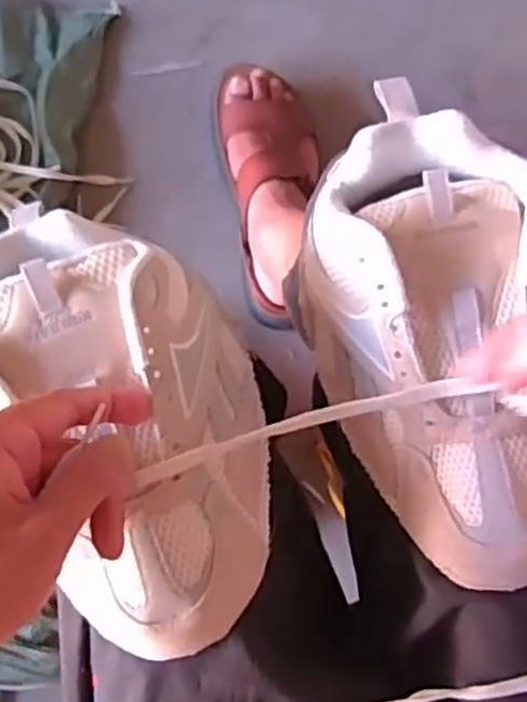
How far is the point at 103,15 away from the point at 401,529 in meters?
0.721

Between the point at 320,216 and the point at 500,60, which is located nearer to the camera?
the point at 320,216

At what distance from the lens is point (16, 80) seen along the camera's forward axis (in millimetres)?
908

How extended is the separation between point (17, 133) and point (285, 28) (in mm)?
325

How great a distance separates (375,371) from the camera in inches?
15.10

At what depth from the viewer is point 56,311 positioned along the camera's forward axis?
0.361 meters

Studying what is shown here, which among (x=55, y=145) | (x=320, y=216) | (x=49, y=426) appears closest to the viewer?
(x=49, y=426)

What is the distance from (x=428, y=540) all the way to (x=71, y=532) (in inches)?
7.22

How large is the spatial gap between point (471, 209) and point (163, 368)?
6.58 inches

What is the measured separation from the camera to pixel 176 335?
0.371m

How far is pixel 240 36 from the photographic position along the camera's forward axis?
3.074ft

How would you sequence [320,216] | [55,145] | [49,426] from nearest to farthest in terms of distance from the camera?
[49,426], [320,216], [55,145]

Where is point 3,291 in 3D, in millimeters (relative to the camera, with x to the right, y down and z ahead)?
(-120, -25, 366)

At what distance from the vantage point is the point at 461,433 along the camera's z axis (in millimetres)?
367

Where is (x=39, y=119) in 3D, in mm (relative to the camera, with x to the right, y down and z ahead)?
(-247, -249, 895)

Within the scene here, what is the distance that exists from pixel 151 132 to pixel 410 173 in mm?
575

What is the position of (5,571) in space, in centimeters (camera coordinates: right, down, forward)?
(-9.7, 8.4, 28.3)

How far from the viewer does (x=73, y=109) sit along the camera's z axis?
885 mm

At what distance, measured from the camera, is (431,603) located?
38.5 cm

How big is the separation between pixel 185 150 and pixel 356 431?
0.585m

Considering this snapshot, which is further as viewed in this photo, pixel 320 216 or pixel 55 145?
pixel 55 145

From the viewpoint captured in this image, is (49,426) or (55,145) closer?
(49,426)

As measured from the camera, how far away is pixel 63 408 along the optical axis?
0.334 metres
